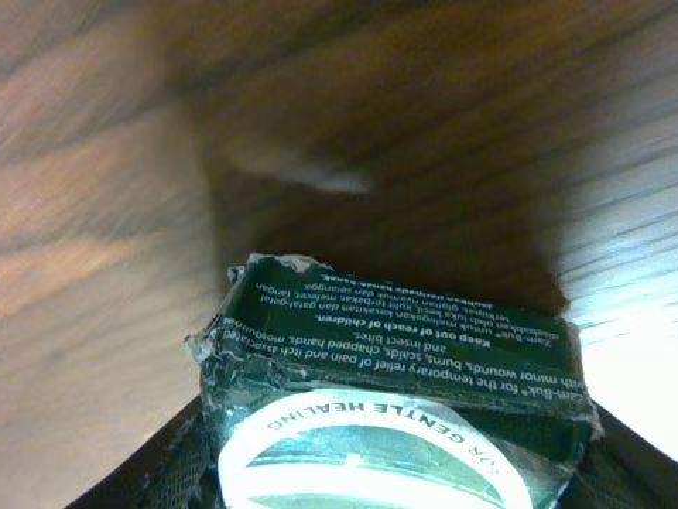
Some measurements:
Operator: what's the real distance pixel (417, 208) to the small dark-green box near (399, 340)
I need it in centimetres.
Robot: about 2 cm
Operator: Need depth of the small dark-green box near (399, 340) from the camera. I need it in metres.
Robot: about 0.07 m
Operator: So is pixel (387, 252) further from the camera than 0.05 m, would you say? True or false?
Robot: true
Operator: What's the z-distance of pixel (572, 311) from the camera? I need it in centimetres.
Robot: about 8 cm
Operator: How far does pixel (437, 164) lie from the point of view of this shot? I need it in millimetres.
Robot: about 73 mm
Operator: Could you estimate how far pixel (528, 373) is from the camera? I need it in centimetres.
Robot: about 7 cm
